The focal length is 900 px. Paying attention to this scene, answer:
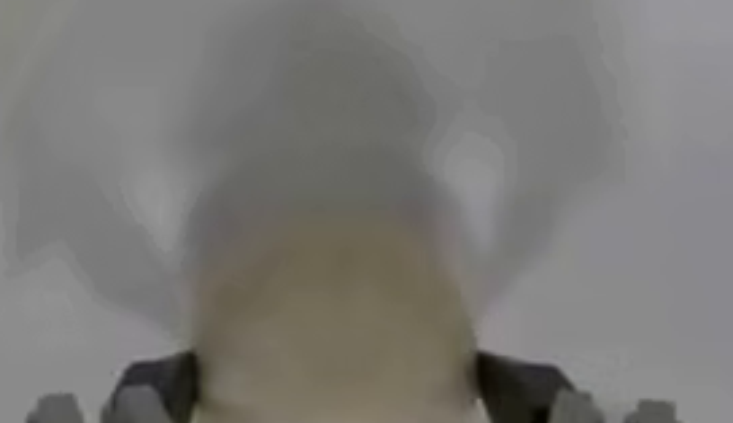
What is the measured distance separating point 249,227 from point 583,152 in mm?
99

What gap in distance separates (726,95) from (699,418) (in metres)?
0.095

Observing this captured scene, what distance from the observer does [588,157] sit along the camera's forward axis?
0.860 feet

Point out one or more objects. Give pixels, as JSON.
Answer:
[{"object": "baozi", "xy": [330, 327]}]

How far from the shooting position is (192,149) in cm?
23.6

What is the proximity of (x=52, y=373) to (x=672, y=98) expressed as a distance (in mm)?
189

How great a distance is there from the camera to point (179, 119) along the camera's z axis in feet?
0.763

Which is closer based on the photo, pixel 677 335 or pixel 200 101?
pixel 200 101

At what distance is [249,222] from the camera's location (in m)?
0.241

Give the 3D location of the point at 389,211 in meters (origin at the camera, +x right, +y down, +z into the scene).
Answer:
(0.006, 0.000, 0.250)

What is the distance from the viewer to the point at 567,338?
263 millimetres

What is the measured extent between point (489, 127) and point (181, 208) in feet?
0.292

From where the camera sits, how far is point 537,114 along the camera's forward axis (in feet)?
0.847

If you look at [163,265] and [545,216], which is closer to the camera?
[163,265]

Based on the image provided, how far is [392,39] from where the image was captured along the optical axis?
24.7 centimetres

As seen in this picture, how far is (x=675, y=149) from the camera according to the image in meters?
0.267

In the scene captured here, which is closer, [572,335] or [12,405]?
[12,405]

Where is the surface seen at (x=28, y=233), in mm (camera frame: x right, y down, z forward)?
(-85, 5, 219)
